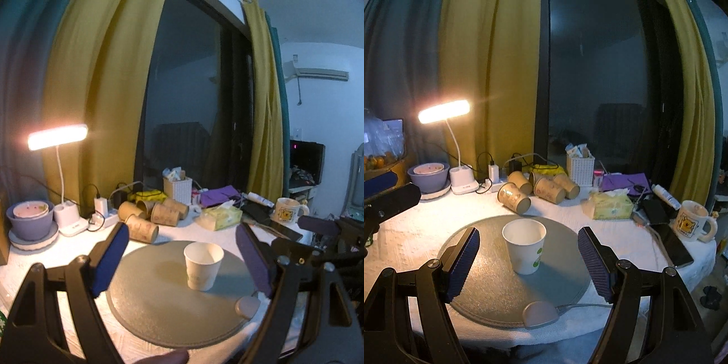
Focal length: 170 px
### Measure how far the spot at (418, 197) and the spot at (446, 229) are from each other. Use millimetres. Roughly is fine.
319 millimetres

### I need to know if the lit desk lamp at (444, 112) is closer than 770 millimetres to the camera.
yes

### Which object, the spot at (446, 229) or the spot at (503, 108), has more distance to the camera?
the spot at (503, 108)

### Depth comparison between the spot at (553, 314) and the spot at (418, 197): which is farther?
the spot at (553, 314)

